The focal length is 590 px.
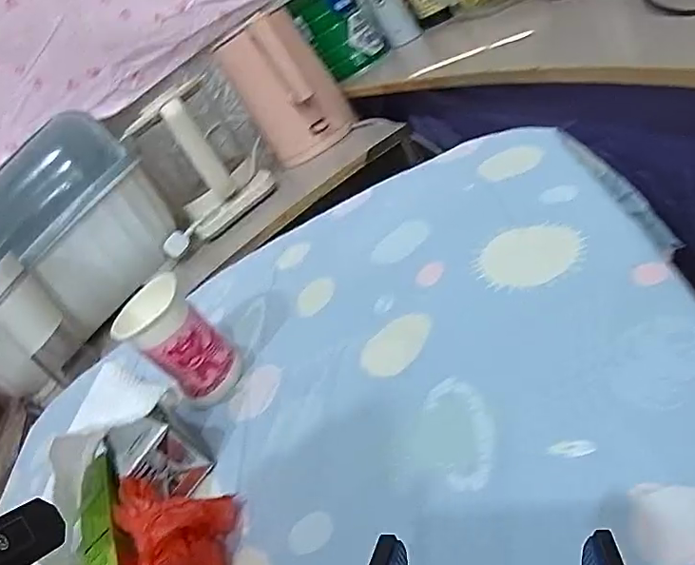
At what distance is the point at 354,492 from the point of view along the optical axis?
263 millimetres

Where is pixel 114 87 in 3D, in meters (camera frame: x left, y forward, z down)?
(0.425, 0.956, -0.357)

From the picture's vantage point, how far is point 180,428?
0.341m

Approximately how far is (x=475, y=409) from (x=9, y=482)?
58.6 cm

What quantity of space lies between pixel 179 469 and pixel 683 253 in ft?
1.869

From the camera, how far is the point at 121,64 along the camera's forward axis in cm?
94.9

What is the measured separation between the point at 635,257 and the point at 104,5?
3.232 feet

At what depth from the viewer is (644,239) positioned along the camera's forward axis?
29.9cm

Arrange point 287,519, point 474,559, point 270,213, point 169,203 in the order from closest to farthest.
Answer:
point 474,559 → point 287,519 → point 270,213 → point 169,203

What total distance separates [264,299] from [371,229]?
100mm

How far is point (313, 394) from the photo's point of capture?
0.342 metres

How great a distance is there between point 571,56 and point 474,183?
0.608ft

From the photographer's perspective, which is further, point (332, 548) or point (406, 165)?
point (406, 165)

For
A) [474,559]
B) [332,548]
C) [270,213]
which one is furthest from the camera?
[270,213]

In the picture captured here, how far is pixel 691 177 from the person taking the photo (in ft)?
1.704

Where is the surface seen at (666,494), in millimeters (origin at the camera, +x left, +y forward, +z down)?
(-112, 177, 73)

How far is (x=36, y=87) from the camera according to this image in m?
0.893

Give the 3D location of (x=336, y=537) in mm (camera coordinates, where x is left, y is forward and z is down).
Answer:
(8, 246, 112)

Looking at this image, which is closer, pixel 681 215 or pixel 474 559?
pixel 474 559

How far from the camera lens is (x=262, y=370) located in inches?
15.61

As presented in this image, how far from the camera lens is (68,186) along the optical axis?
81.5 cm

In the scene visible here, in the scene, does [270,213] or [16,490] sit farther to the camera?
[270,213]

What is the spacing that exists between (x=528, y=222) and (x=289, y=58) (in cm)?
58.8
